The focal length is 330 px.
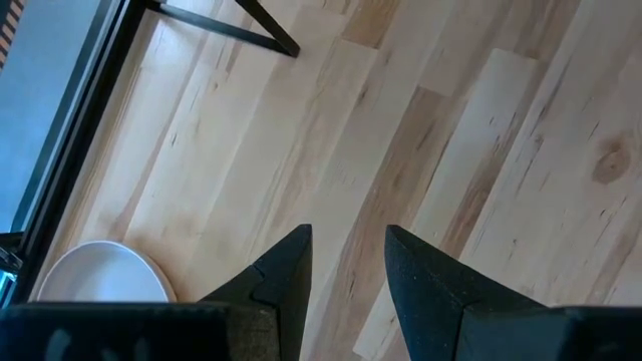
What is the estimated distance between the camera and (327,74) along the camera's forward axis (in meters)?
0.30

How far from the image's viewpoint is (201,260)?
1.070 ft

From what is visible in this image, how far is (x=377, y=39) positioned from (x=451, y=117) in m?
0.10

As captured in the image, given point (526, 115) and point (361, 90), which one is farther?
point (361, 90)

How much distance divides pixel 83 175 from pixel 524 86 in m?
0.46

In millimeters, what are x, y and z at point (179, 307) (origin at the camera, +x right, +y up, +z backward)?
(-16, -14, -35)

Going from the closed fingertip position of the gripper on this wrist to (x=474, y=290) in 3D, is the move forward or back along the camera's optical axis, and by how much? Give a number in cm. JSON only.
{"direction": "back", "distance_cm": 4.6}

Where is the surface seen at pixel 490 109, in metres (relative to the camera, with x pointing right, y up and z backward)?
(0.135, 0.060, -0.262)

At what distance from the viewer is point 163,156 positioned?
34.8 cm

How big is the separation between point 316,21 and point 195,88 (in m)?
0.14

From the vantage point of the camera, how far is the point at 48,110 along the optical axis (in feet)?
5.38

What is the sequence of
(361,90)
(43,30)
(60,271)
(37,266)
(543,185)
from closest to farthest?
(543,185) → (361,90) → (60,271) → (37,266) → (43,30)

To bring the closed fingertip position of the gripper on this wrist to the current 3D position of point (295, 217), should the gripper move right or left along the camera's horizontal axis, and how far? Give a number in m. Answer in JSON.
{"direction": "left", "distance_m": 0.036}

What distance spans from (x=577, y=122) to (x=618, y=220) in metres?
0.08

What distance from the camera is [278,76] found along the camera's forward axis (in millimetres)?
317

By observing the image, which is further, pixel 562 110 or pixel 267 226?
pixel 267 226

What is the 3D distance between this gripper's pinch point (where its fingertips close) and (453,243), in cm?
18.3

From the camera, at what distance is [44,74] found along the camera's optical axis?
65.57 inches

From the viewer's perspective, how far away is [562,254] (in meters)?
0.24

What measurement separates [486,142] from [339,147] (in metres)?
0.12

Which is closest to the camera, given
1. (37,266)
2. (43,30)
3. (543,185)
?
(543,185)

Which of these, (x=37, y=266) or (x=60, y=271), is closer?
(x=60, y=271)

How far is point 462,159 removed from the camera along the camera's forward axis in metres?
0.27

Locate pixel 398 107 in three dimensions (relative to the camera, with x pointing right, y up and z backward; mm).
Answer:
(66, 66, -283)

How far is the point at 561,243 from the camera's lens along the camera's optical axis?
0.24m

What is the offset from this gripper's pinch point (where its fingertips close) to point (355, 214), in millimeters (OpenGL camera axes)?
(18, -8, -177)

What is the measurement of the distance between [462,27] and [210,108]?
0.25 metres
